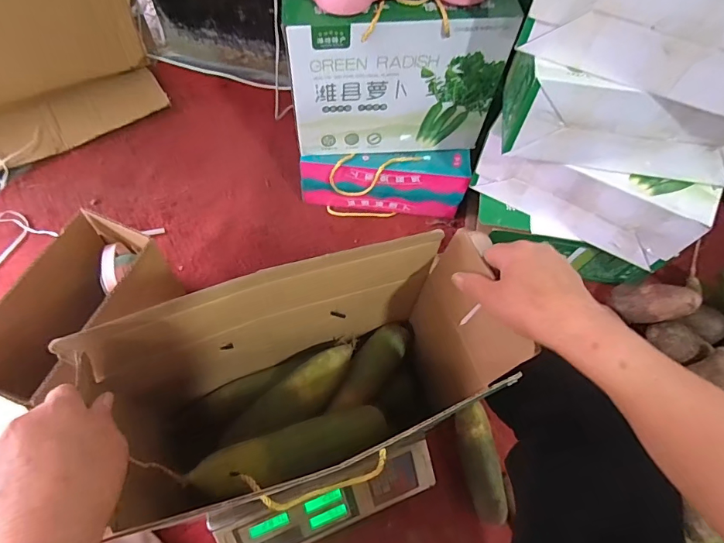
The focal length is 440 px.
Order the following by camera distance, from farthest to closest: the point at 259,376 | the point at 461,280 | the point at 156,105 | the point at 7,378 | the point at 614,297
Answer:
the point at 156,105
the point at 614,297
the point at 7,378
the point at 259,376
the point at 461,280

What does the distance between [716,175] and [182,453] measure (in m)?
0.858

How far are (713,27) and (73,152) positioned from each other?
1166mm

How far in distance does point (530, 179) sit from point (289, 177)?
0.513m

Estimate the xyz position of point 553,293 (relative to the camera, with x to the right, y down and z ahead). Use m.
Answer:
(0.141, 0.016, 0.324)

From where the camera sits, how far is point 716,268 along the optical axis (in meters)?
1.008

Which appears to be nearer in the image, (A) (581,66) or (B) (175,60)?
(A) (581,66)

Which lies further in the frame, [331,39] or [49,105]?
[49,105]

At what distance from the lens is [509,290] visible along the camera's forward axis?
347mm

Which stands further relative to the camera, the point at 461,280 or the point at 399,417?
the point at 399,417

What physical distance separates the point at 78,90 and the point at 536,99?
106.2 cm

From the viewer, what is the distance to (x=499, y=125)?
720 mm

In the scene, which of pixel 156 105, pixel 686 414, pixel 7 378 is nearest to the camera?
pixel 686 414

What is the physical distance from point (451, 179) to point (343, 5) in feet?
1.189

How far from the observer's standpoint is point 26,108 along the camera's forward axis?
1017mm

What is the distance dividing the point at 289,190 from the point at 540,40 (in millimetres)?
578

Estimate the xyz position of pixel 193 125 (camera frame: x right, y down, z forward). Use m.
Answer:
(-0.416, -0.358, 1.064)

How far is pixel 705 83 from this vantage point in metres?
0.531

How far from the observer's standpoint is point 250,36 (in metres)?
1.088

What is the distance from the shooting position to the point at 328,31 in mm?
635

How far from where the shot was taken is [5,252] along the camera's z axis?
871mm

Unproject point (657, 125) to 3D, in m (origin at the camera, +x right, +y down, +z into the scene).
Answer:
(0.411, -0.202, 0.617)

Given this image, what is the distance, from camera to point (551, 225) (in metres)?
0.803
